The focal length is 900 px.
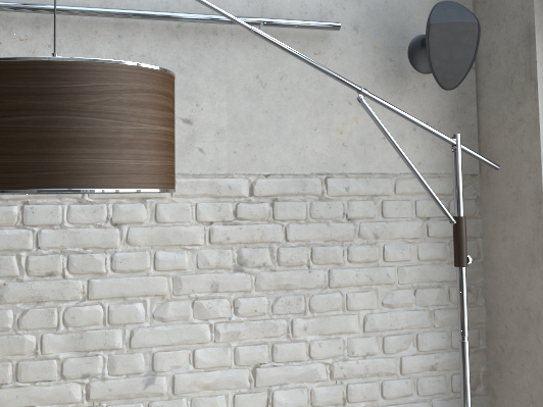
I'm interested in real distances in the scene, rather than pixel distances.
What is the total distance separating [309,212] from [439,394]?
2.63ft

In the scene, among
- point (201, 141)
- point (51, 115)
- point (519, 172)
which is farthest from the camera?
point (519, 172)

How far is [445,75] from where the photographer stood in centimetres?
307

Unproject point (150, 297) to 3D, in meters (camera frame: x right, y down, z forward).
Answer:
(-0.38, 0.29, 2.88)

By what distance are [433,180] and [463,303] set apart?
0.56 meters

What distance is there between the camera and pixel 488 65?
3.28m

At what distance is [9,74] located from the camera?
1.77 metres

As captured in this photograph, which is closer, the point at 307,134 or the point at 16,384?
the point at 16,384

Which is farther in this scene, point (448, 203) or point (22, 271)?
point (448, 203)

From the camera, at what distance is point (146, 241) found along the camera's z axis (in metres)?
2.87

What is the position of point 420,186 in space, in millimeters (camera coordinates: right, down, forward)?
(527, -64, 3256)

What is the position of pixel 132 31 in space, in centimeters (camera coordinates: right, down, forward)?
(-45, -55, 284)

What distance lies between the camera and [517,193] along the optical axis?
3.16 m

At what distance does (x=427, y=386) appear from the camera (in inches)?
128

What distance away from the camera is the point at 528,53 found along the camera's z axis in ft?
10.1

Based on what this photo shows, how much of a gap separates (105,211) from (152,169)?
94 centimetres

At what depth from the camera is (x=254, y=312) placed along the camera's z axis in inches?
118

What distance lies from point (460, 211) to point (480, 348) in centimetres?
70

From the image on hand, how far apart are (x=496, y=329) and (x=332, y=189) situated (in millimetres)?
785

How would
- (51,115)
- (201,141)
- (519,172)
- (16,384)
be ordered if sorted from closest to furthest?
(51,115), (16,384), (201,141), (519,172)

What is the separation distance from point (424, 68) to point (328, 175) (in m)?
0.55

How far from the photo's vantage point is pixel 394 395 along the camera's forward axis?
3.21 m
